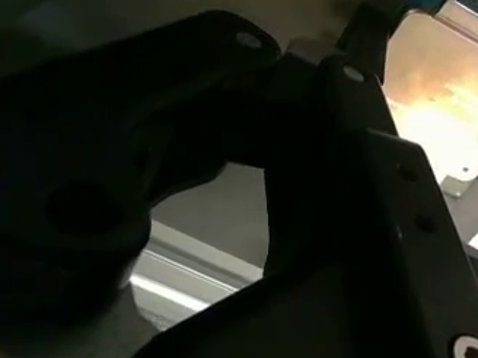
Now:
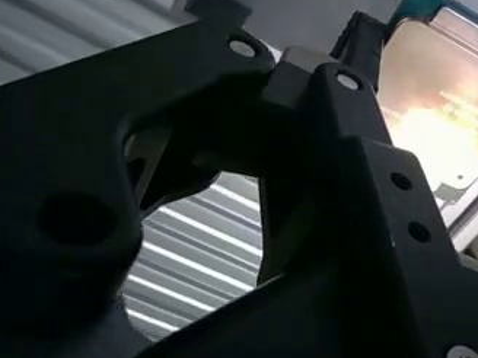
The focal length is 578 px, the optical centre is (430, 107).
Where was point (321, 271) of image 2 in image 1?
on the gripper
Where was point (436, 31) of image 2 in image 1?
moved
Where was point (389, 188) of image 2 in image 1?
on the gripper
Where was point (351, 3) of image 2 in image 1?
hidden
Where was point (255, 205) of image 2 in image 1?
out of view
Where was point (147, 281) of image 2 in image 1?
out of view
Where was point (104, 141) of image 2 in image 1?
on the gripper
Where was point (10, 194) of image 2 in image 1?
on the gripper
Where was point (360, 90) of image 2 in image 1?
on the gripper
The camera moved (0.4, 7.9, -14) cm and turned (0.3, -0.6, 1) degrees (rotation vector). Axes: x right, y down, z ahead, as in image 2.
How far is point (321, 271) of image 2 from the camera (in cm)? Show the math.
Same point in image 1: it moves with the camera, so can't triangulate
Depth: about 7.6 cm
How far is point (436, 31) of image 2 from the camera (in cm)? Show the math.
Same point in image 1: it moved, so can't triangulate
Depth: about 13.5 cm
